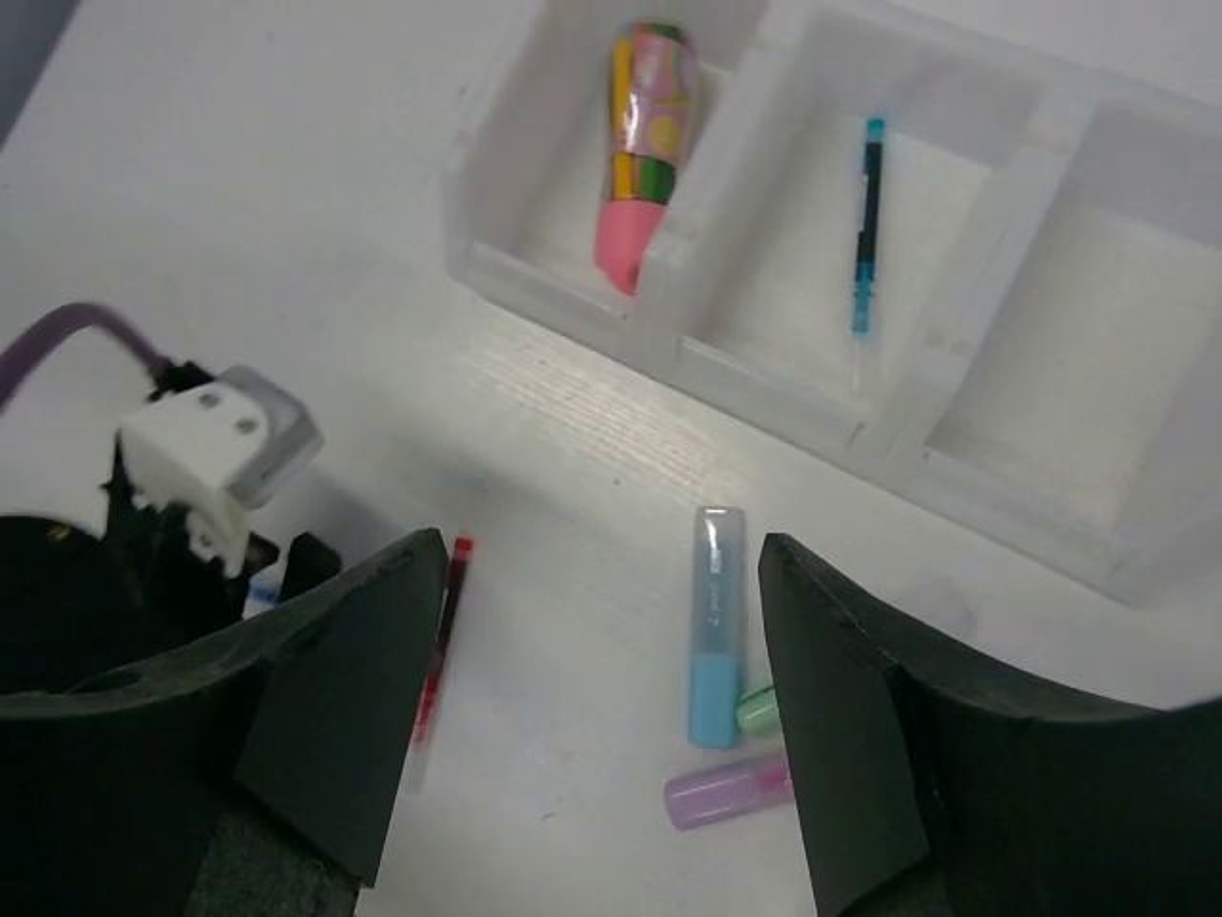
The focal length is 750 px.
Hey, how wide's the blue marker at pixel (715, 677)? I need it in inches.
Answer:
1.0
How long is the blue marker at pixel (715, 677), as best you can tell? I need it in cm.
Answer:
11.7
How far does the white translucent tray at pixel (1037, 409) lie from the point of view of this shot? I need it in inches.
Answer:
14.1
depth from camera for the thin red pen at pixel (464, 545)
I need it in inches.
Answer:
16.2
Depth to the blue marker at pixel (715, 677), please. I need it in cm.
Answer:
36.5
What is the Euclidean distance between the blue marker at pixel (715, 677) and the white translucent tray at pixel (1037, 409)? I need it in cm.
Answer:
20.2
